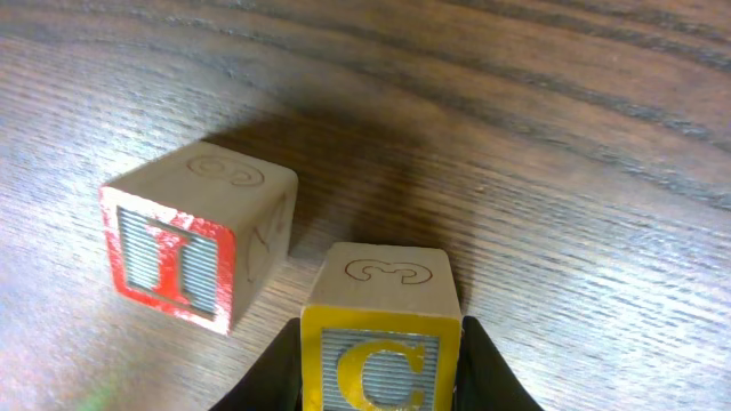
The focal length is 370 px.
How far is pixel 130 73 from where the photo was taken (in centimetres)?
9.3

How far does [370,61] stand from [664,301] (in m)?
0.087

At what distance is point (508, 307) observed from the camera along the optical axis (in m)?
0.097

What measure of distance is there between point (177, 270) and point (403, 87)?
6.1cm

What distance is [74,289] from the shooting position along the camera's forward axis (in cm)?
14.2

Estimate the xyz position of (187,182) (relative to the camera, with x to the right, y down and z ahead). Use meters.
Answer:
(-0.037, -0.005, 0.079)

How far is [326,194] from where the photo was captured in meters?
0.095

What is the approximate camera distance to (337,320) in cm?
7.1

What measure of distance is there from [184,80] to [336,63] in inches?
1.56

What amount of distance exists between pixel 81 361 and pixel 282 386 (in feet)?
0.512

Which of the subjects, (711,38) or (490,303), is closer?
(711,38)

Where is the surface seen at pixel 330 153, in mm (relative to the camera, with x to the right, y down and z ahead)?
(-8, -12, 90)

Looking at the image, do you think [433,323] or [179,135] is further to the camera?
[179,135]

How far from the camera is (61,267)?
5.41 inches

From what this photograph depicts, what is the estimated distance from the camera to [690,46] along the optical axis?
64 millimetres

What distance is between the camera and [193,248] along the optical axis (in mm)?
72

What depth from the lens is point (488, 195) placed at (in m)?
0.085

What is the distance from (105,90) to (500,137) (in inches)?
3.96

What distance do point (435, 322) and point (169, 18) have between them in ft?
0.290

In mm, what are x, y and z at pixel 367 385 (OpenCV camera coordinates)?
(1, 37, 75)
